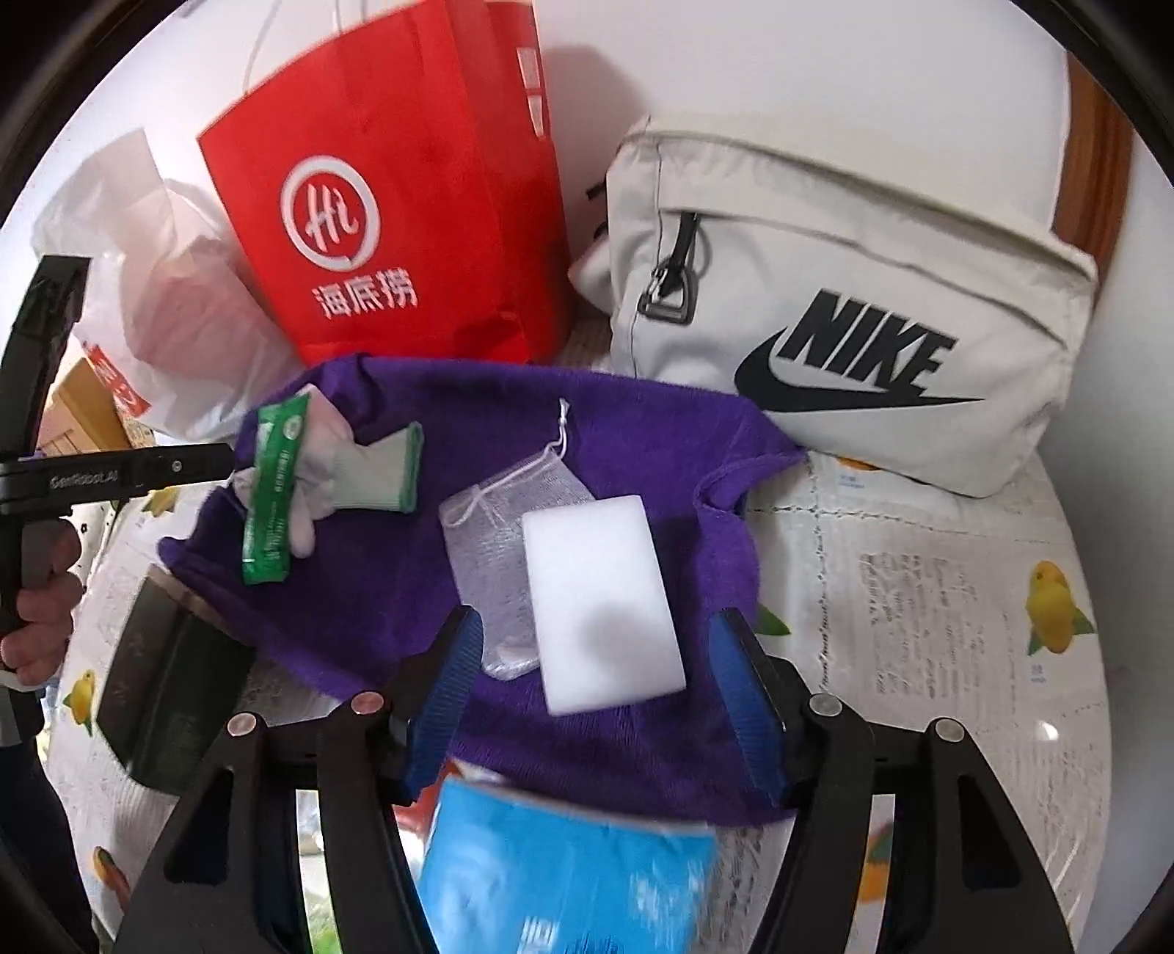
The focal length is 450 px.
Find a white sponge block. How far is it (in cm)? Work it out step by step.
Location: (605, 630)
Opposite edges: (534, 616), (665, 591)
Span in the image = √((665 − 534)² + (616 − 591)²) = 133 px
True span ≈ 4.9 cm
Distance = focal length × true span ÷ span in the image = 450 × 4.9 ÷ 133 = 16.6 cm
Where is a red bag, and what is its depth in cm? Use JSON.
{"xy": [385, 177], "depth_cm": 18.6}
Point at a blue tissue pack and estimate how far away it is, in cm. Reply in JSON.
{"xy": [515, 875], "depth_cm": 9.7}
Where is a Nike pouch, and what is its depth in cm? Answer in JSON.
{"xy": [817, 273], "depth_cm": 18.4}
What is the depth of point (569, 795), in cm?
12.9
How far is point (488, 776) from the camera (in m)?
0.139
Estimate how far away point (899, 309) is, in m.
0.174
